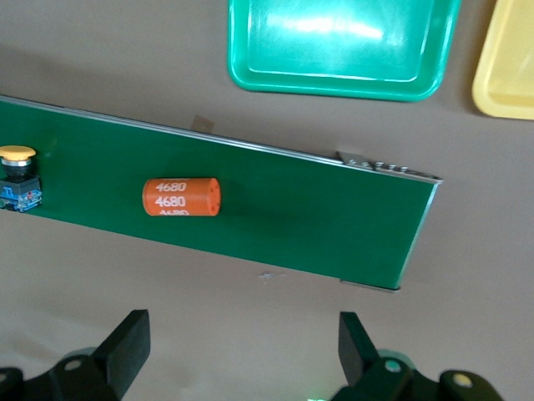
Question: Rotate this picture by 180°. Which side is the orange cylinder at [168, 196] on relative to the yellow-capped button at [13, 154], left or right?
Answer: Left.

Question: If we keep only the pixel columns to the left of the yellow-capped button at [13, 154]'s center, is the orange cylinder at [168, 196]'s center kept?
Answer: No.

